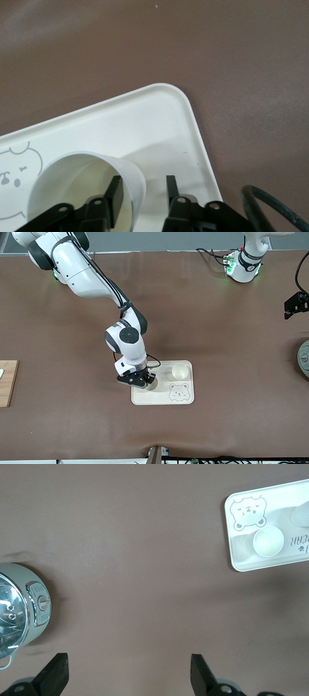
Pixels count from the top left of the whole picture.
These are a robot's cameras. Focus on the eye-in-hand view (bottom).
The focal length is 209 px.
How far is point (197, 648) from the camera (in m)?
0.65
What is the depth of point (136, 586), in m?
0.63
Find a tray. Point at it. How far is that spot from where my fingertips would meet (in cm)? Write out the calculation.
Where the fingertips would meet: pixel (129, 665), depth ~ 16.4 cm
Tray: pixel (270, 564), depth ~ 60.6 cm
Forward = object depth - fingertip depth = 60.6 - 16.4 = 44.2 cm
Right of the fingertips ~ 38.4 cm
Down from the fingertips ~ -12.7 cm
Distance = sqrt(forward**2 + right**2 + down**2) = sqrt(44.2**2 + 38.4**2 + (-12.7)**2) = 59.9 cm
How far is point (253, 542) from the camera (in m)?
0.59
